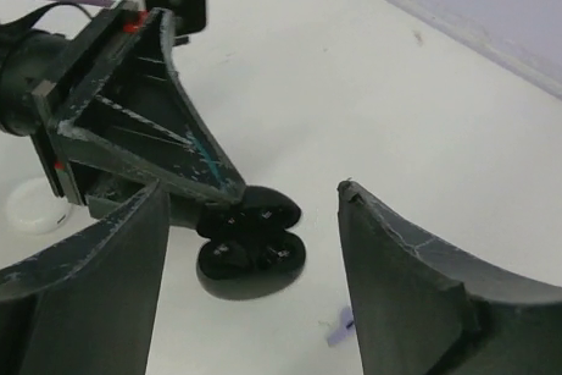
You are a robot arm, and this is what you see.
If the lavender earbud at (339, 329) were pushed straight away from the white disc, which way would it move from the camera's view, right or left?

Right

If the wrist rolled 180 degrees so the camera is upside down, would the lavender earbud at (339, 329) show up to the right or left of the white disc?

Left

Suppose the gripper picks items starting from the bottom of the frame and working up. Which of the lavender earbud at (339, 329) or the white disc does it pick first?

The lavender earbud

